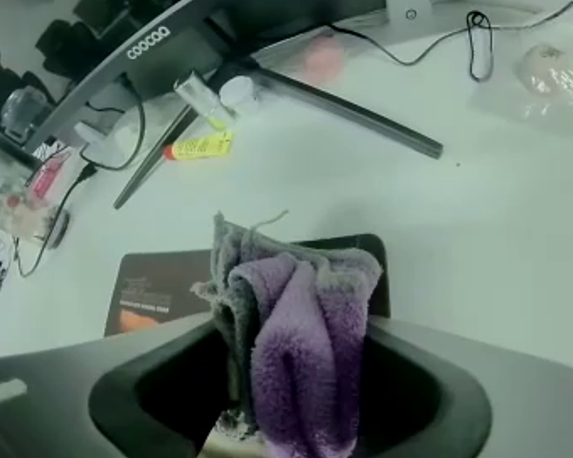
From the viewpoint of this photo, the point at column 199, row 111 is 8 in away.
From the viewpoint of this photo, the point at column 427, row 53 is 6 in away.
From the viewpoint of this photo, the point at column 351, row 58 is 7 in away.
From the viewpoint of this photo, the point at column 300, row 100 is 8 in away.
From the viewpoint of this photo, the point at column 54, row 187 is 19 in away.
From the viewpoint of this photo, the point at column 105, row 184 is 13 in away.
